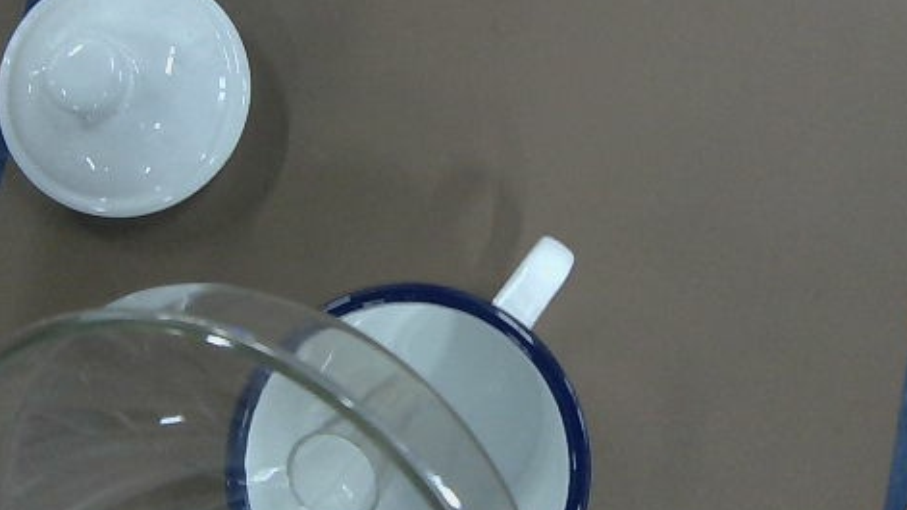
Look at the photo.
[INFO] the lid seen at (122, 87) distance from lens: 37.3 centimetres
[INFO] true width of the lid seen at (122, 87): 10.6 centimetres
